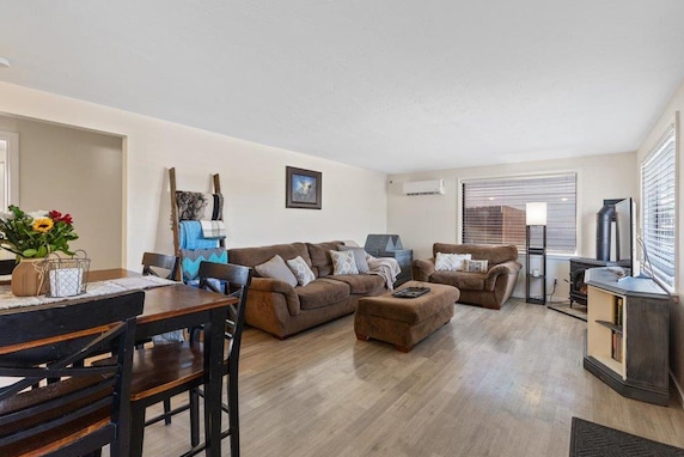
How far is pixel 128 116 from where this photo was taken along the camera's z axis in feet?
10.9

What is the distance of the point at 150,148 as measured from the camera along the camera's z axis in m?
3.50

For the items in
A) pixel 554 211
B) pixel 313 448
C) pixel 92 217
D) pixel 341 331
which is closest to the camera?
pixel 313 448

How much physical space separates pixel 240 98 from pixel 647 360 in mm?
3700

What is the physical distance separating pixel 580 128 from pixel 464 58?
7.52 ft

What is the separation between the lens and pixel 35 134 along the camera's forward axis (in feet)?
13.1

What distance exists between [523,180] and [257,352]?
487 centimetres

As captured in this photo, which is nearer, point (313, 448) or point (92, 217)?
point (313, 448)

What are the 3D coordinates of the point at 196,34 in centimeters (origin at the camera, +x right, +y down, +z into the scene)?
(-83, -111, 196)

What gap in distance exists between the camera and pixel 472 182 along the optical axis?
5925mm

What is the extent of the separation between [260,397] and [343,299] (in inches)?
76.2

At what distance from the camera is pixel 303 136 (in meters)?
4.11

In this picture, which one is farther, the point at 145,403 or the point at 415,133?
the point at 415,133

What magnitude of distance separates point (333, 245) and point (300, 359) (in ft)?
8.28

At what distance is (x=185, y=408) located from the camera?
171 cm

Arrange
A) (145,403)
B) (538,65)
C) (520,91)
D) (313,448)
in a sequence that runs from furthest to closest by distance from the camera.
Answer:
(520,91) > (538,65) > (313,448) > (145,403)

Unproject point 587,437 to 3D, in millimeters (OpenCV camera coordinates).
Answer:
(1406, 1193, 1806)

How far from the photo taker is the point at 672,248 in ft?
8.20

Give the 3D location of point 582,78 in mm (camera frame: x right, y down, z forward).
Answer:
(1754, -1088, 2342)

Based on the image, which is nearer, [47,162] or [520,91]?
[520,91]

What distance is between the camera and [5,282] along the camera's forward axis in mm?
1831

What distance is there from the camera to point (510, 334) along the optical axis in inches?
139

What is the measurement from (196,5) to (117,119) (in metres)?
2.09
